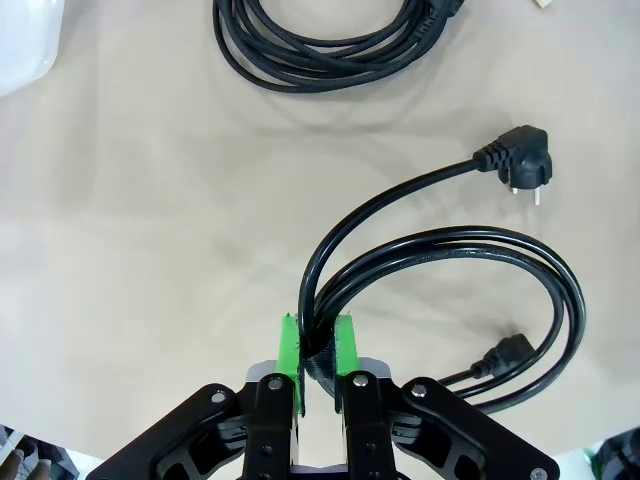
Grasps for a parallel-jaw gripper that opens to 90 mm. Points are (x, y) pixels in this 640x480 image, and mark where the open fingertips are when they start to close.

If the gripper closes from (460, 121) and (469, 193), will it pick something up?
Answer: Yes

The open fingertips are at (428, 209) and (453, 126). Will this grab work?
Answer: Yes

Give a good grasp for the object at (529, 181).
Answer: [[432, 146], [443, 192]]

